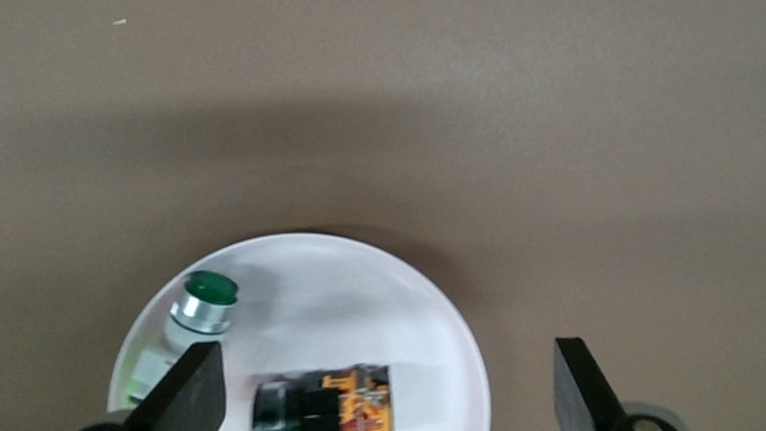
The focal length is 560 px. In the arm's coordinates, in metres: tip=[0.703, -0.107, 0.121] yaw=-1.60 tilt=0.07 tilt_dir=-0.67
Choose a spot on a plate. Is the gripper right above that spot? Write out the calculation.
Plate: pixel (327, 302)
Where the gripper would land: (391, 256)
Offset right in the picture ≈ -0.034 m
Offset up in the picture ≈ -0.026 m
Picture right, in the arm's axes = (cos(yaw), sin(yaw)) = (cos(-1.60), sin(-1.60)) = (-0.029, -1.000)
Picture up, in the arm's axes = (-sin(yaw), cos(yaw)) = (1.000, -0.029)
Move = offset right × picture right + offset up × picture up = -0.034 × (-0.029, -1.000) + (-0.026) × (1.000, -0.029) = (-0.025, 0.035) m
Target = tip + move = (0.703, -0.107) + (-0.025, 0.035) = (0.678, -0.072) m
Distance to move = √((-0.025)² + 0.035²) = 0.043 m
Lined up (within 0.02 m)? 0.043 ≥ 0.02, so no
